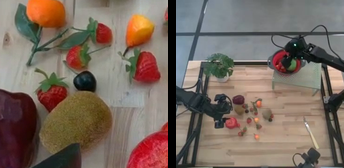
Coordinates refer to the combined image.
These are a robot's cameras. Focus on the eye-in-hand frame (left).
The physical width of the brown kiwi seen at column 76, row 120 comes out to 7 cm.
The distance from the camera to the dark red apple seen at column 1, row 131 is 21 cm.
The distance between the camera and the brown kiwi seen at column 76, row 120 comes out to 21 cm.
